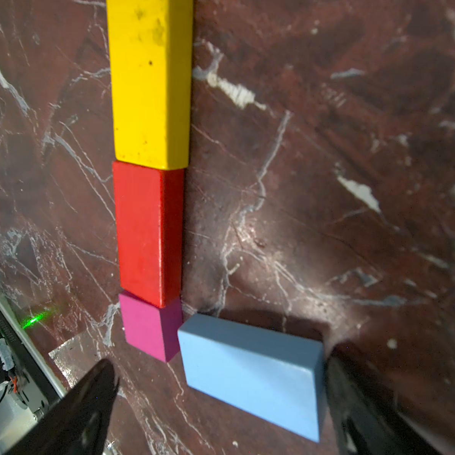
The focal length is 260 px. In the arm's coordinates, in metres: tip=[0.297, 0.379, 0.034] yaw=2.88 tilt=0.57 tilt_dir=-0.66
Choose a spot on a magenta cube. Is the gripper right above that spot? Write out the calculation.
Magenta cube: at (151, 325)
Going straight down, the gripper lands at: (231, 356)
Gap right in the picture ≈ -0.044 m
Gap up in the picture ≈ -0.003 m
Picture right, in the arm's axes = (cos(yaw), sin(yaw)) = (cos(2.88), sin(2.88)) = (-0.966, 0.259)
Picture up, in the arm's axes = (-sin(yaw), cos(yaw)) = (-0.259, -0.966)
Move = gap right · picture right + gap up · picture up = -0.044 · (-0.966, 0.259) + (-0.003) · (-0.259, -0.966) = (0.043, -0.008) m
Goal = tip + move = (0.297, 0.379) + (0.043, -0.008) = (0.340, 0.371) m
Length of the move = √(0.043² + (-0.008)²) = 0.044 m
Lined up (within 0.02 m)? 0.044 ≥ 0.02, so no
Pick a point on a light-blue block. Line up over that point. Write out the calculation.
Light-blue block: at (256, 367)
Going straight down, the gripper lands at: (231, 356)
Gap right in the picture ≈ 0.010 m
Gap up in the picture ≈ 0.000 m
Picture right, in the arm's axes = (cos(yaw), sin(yaw)) = (cos(2.88), sin(2.88)) = (-0.966, 0.259)
Picture up, in the arm's axes = (-sin(yaw), cos(yaw)) = (-0.259, -0.966)
Move = gap right · picture right + gap up · picture up = 0.010 · (-0.966, 0.259) + 0.000 · (-0.259, -0.966) = (-0.010, 0.003) m
Goal = tip + move = (0.297, 0.379) + (-0.010, 0.003) = (0.287, 0.382) m
Length of the move = √((-0.010)² + 0.003²) = 0.010 m
Lined up to begin with (within 0.02 m)? 0.010 < 0.02, so yes
